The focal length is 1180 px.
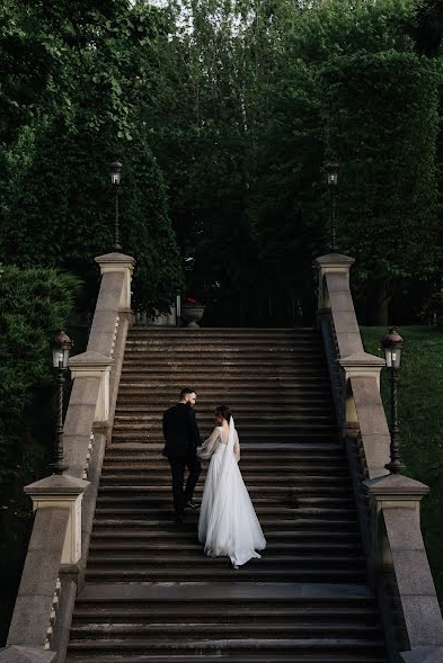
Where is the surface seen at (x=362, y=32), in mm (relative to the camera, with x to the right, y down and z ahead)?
(4593, -9773, 38328)

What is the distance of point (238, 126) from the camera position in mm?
44832

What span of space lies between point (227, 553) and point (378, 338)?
1250cm

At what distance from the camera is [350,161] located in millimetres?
33991

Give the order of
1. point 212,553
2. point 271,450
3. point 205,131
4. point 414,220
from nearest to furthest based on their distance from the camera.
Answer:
point 212,553 → point 271,450 → point 414,220 → point 205,131

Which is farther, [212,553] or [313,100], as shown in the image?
[313,100]

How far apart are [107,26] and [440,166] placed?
692 inches

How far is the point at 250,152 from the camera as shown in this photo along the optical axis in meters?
42.9

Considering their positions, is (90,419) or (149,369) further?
(149,369)

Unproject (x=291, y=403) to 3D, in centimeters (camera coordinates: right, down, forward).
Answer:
(126, 130, 2117)

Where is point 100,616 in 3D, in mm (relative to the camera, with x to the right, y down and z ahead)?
(-1463, 3460, 14279)

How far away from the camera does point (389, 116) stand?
34.1m

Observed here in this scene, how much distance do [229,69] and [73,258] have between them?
15.3 metres

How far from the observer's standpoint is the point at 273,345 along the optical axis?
23641mm

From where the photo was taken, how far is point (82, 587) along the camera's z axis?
1508 cm

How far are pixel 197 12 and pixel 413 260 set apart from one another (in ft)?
57.6

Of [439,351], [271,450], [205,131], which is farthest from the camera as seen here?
[205,131]

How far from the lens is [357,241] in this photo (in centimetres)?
3318

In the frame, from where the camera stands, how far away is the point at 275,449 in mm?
18893

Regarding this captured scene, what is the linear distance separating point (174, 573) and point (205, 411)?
5.70m

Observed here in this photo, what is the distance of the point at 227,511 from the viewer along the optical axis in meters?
15.4

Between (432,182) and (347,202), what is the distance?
256cm
